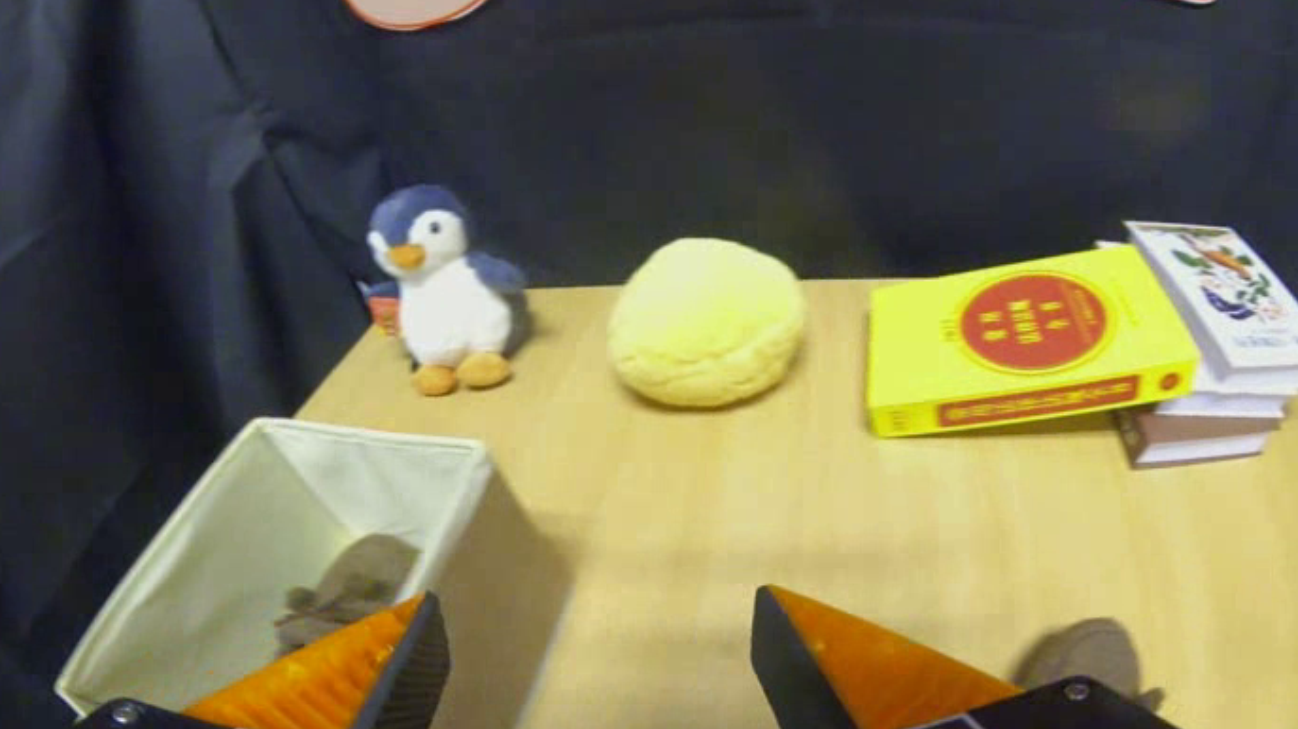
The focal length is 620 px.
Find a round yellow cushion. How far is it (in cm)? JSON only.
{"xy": [707, 322], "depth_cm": 46.5}
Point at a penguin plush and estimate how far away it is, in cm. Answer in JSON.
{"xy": [444, 295], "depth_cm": 58.5}
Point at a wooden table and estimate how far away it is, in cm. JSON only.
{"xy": [690, 535], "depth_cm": 42.0}
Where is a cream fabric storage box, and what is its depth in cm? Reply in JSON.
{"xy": [256, 554], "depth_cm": 37.0}
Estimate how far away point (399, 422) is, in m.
0.620
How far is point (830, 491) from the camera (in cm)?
41.8
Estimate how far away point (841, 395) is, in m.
0.490
